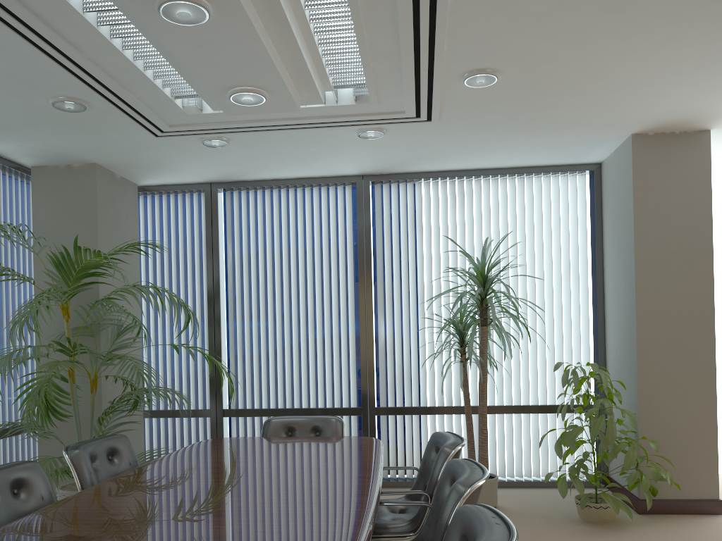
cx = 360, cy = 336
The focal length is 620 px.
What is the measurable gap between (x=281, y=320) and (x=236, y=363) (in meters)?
0.63

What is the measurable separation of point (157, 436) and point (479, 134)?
4.27m

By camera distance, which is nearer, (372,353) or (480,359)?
(480,359)

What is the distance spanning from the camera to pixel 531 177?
19.6 feet

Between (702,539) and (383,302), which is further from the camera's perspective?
(383,302)

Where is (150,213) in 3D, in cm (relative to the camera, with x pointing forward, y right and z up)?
(634, -215, 125)

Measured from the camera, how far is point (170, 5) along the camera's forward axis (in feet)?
8.21

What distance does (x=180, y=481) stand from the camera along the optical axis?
320 centimetres

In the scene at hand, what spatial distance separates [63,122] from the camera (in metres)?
4.39

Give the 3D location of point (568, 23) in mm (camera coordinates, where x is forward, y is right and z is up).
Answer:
(3159, 1055, 1592)

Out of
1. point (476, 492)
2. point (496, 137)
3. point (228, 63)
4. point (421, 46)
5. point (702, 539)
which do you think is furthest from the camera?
point (496, 137)

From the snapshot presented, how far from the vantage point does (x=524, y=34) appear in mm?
3261

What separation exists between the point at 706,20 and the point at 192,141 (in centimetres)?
353

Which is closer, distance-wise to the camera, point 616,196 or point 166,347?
point 616,196

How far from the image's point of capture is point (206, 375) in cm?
631

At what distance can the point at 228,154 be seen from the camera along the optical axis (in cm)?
526

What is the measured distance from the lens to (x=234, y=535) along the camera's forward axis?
2.30 m

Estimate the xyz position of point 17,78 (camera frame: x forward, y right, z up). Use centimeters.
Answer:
(365, -202, 152)

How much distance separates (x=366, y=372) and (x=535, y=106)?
284 centimetres

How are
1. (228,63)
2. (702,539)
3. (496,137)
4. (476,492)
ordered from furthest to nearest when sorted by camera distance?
(496,137)
(702,539)
(228,63)
(476,492)

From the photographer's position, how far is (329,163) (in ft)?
18.3

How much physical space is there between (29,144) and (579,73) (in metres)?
4.07

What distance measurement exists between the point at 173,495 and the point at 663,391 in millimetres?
3874
